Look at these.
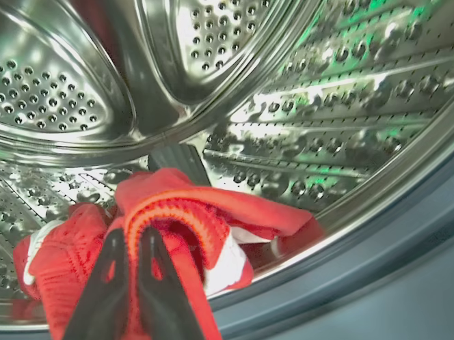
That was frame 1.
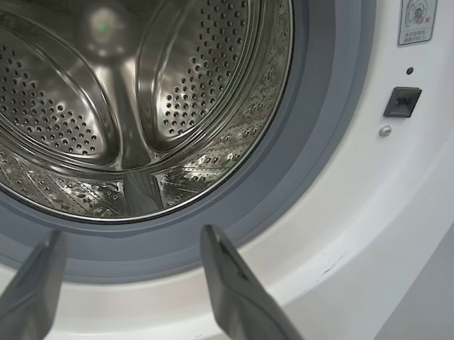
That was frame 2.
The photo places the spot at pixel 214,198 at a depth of 31.1cm.
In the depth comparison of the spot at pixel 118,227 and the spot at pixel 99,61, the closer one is the spot at pixel 118,227.
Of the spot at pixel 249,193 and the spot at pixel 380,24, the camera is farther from the spot at pixel 249,193.
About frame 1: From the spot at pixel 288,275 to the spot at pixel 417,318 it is 5.4cm.
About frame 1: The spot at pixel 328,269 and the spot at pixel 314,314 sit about 2.2cm from each other.
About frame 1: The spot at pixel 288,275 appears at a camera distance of 17.6cm.
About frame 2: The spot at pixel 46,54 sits 40.7cm from the camera.
